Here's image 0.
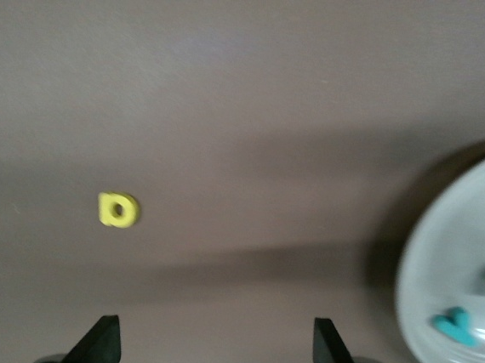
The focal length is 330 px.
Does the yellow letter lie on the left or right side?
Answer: left
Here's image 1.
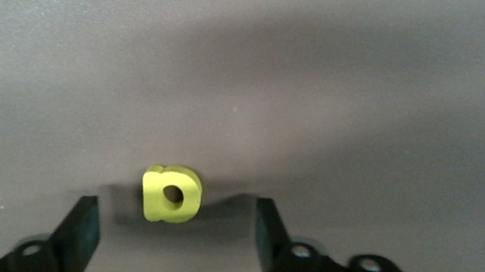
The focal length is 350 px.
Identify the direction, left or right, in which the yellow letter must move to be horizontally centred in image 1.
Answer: right
